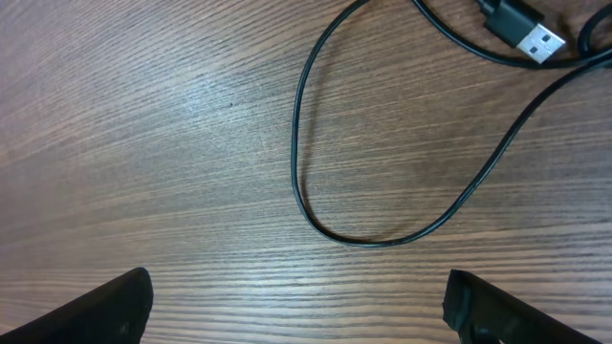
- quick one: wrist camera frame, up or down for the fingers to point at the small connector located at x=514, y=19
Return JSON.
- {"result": "up"}
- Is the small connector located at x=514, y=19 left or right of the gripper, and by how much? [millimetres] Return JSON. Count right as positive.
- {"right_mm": 86}
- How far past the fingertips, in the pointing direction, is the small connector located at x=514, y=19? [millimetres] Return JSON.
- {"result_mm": 68}
